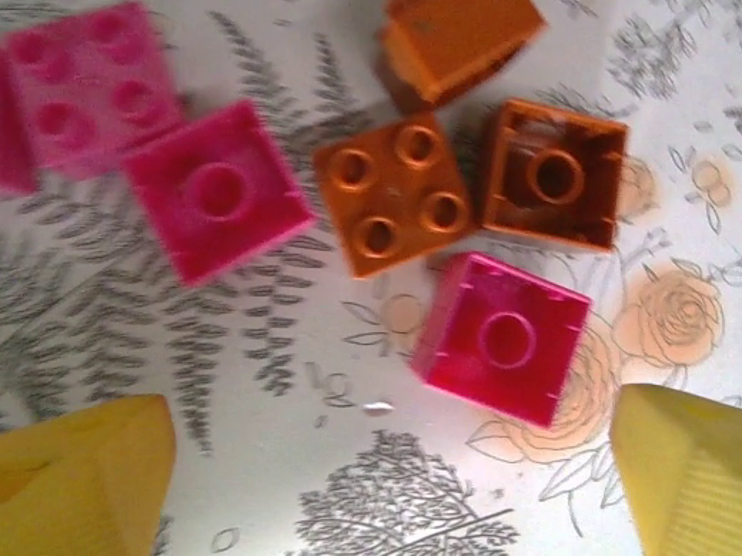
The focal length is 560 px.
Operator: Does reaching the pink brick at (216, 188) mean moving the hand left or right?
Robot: To bring the tool in line with the pink brick at (216, 188), nudge it left.
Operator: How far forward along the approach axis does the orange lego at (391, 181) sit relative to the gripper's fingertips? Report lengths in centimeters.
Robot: For the fingertips to be even with the orange lego at (391, 181), the arm must advance 4.8 centimeters.
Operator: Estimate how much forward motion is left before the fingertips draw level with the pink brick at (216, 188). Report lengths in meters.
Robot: The remaining forward travel before the fingers are even with the pink brick at (216, 188) is 0.043 meters.
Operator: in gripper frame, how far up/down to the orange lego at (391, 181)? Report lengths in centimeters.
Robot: In the gripper frame, the vertical correction needed to align with the orange lego at (391, 181) is 2.3 centimeters up.
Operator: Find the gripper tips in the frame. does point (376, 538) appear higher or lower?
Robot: Point (376, 538) is lower in the frame.
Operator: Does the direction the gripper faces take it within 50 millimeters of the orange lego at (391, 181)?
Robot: yes
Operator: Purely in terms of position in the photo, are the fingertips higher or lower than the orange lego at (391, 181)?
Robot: In the photo, the fingertips appear lower than the orange lego at (391, 181).
